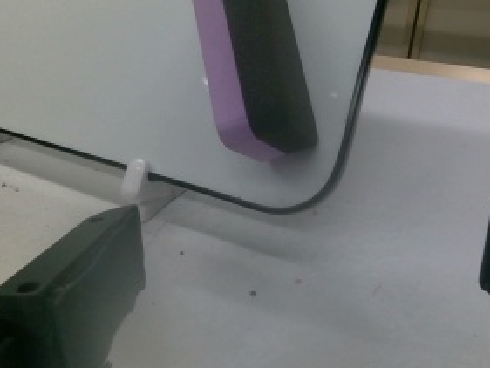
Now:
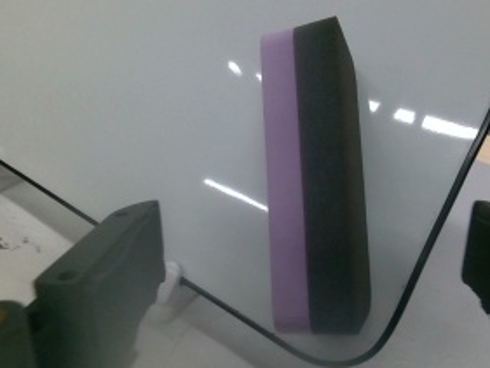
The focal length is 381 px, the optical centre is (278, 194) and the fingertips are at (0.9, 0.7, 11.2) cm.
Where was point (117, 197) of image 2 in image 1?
[84, 125]
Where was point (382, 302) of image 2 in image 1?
[328, 131]
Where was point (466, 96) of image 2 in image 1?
out of view
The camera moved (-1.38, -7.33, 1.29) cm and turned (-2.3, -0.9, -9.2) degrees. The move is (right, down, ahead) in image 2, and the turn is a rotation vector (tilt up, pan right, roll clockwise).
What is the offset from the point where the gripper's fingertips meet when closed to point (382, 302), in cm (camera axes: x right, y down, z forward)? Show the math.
Match in image 1: (328, 131)
Lens distortion: small
Corrected for the turn = (328, 131) rotated by (2.3, 0.9, 9.2) degrees = (345, 124)
Disparity in y = 124 - 302 = -178 px
Pixels from centre = 124 - 194 = -70 px
Depth = (focal length * move down - pixels from centre * move ahead) / disparity = (381 * (-7.33) - (-70) * 1.29) / (-178) = (-2792.73 - (-90.3)) / (-178) = -2702.43 / (-178) = 15.2 cm
Right of the camera = (x - centre x) * depth / focal length = (382 - 278) * 15.2 / 381 = 4.1 cm
Down from the camera = (y - centre y) * depth / focal length = (302 - 194) * 15.2 / 381 = 4.3 cm
Offset = (right, down, depth) - fingertips = (4.1, 4.3, 15.2) - (0.9, 0.7, 11.2) = (3.2, 3.6, 4.0) cm
Between the fingers? no
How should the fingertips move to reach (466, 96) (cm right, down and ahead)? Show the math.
Match in image 1: out of view, so can't triangulate
Depth by eye ~ 15.5 cm
Right of the camera = (x - centre x) * depth / focal length = (466 - 278) * 15.5 / 381 = 7.6 cm
Down from the camera = (y - centre y) * depth / focal length = (96 - 194) * 15.5 / 381 = -4.0 cm
Offset = (right, down, depth) - fingertips = (7.6, -4.0, 15.5) - (0.9, 0.7, 11.2) = (6.7, -4.7, 4.3) cm
Between the fingers? no
